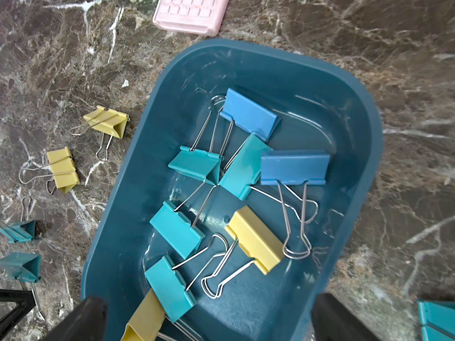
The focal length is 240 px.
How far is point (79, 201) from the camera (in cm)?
30.7
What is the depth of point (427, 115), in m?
0.181
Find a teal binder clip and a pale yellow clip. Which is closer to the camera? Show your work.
Teal binder clip: at (242, 169), depth ≈ 21.2 cm
Pale yellow clip: at (106, 120), depth ≈ 28.0 cm
Compare the depths: 21.2 < 28.0
Closer: teal binder clip
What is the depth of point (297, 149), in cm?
21.1
